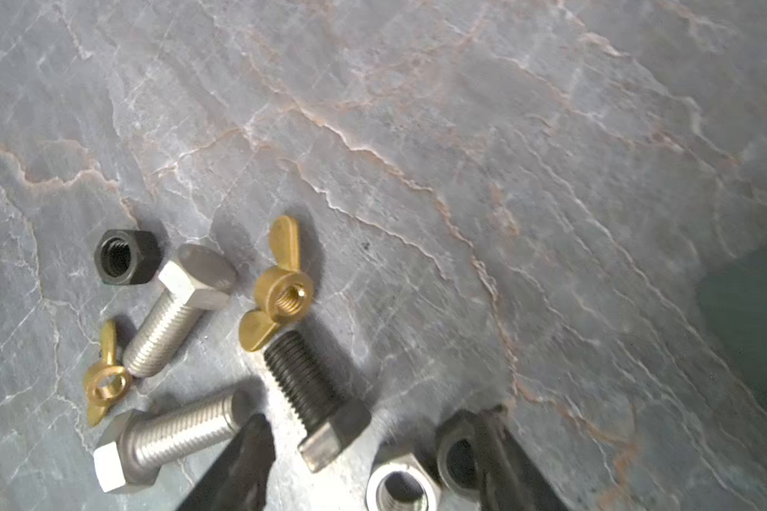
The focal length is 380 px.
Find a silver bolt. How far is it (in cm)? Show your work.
Location: (197, 275)
Edge pixels: (125, 367), (220, 255)
Apparent size = √((220 - 125)² + (367 - 255)²) = 147 px
Actual size ≈ 5.3 cm
Distance = focal length × actual size / apparent size = 380 × 5.3 / 147 = 13.7 cm
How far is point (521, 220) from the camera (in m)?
0.130
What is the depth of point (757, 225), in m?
0.116
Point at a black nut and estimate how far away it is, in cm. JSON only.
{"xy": [128, 255], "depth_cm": 16.0}
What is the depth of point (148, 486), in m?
0.139
